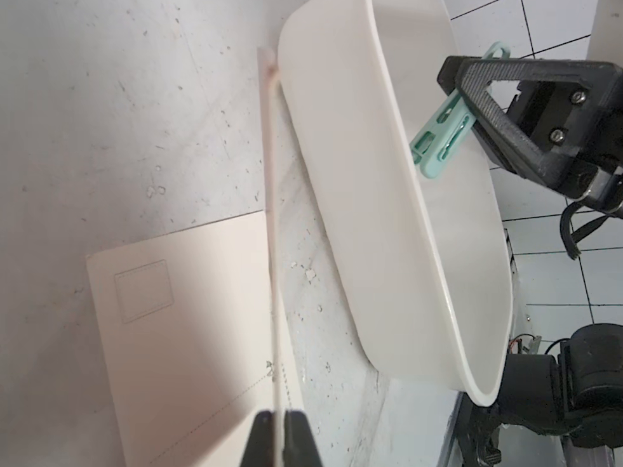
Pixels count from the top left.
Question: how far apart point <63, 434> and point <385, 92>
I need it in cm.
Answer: Around 16.8 cm

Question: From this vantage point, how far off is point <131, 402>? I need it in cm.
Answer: Around 13.7 cm

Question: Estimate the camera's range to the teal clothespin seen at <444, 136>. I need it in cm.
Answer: Around 25.1 cm

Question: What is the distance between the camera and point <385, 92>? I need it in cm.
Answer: Around 19.0 cm

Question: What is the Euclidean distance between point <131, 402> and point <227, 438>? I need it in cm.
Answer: Around 4.7 cm

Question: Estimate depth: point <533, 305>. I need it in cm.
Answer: Around 71.1 cm

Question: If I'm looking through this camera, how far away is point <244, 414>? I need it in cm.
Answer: Around 18.0 cm

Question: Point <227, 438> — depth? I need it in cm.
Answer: Around 17.0 cm

